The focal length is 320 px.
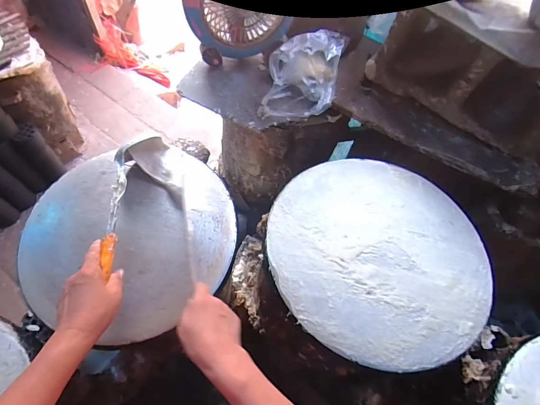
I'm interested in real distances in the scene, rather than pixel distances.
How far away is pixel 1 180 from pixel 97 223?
4.138 feet

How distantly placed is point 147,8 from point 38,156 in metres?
1.575

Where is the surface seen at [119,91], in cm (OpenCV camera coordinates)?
(-96.8, -70.9, 194.6)

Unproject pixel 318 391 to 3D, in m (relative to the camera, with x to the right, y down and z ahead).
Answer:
(0.175, 0.702, 1.209)

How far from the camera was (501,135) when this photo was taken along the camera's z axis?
0.689 metres

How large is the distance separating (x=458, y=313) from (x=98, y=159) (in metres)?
0.707

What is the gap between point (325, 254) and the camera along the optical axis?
55.0 centimetres

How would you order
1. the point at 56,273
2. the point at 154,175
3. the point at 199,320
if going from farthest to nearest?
the point at 154,175, the point at 56,273, the point at 199,320

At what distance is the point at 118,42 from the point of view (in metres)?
1.966

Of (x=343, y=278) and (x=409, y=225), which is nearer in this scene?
(x=343, y=278)

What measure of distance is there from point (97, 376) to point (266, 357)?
0.652 m

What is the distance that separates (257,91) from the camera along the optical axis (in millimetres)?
755

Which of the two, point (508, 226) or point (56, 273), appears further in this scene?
point (508, 226)

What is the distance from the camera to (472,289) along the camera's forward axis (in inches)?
21.87

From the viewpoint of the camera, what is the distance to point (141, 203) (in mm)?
571

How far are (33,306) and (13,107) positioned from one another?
1.109 meters

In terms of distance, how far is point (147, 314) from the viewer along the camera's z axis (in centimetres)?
48.4

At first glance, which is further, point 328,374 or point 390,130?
point 328,374

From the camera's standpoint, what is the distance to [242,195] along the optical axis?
1.110 m

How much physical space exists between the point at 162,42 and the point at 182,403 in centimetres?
238.2

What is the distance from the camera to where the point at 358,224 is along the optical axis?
1.899 feet

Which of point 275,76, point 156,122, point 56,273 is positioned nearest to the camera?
point 56,273

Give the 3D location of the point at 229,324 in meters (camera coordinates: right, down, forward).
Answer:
(-0.056, 0.166, 0.428)
